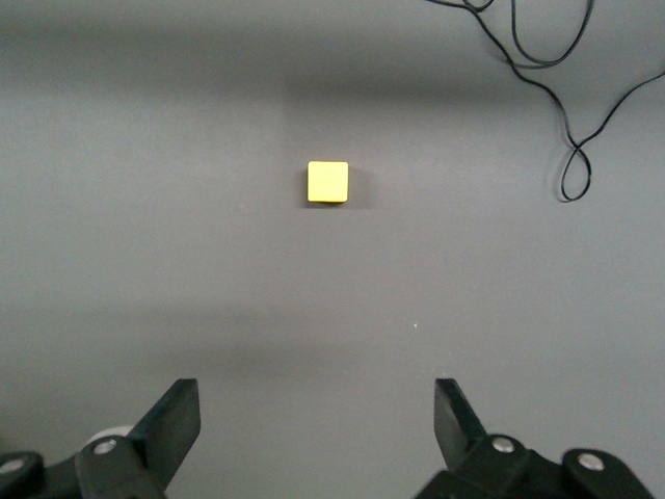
I'm about to grab the yellow block. How wide is it?
Probably around 5.1 centimeters.
